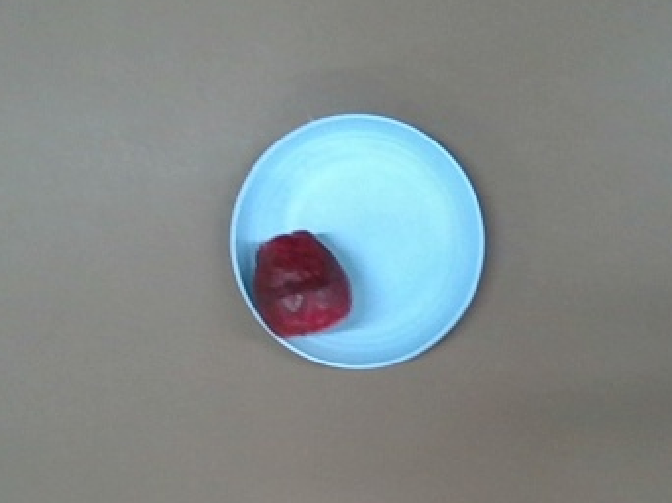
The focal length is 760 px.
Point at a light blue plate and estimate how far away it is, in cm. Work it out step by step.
Position in the image: (364, 181)
Endpoints: (357, 114), (357, 368)
Apparent span = 368 - 114 = 254 px
Physical span ≈ 20.0 cm
Distance = focal length * physical span / apparent span = 760 * 20.0 / 254 = 59.8 cm
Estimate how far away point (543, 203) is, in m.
0.606
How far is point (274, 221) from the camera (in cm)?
61.5
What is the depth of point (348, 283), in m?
0.592
